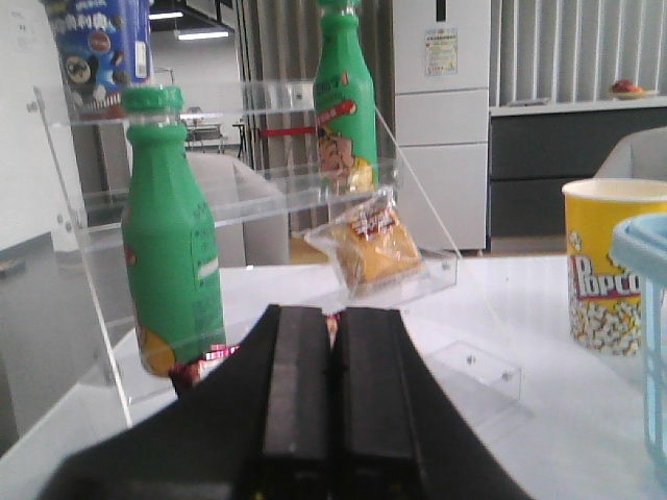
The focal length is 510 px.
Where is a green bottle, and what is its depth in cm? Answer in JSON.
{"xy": [168, 226], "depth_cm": 36.0}
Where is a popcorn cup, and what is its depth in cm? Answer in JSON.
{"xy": [606, 296], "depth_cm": 56.0}
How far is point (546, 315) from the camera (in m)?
0.685
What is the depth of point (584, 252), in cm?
56.6
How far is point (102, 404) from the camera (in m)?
0.537
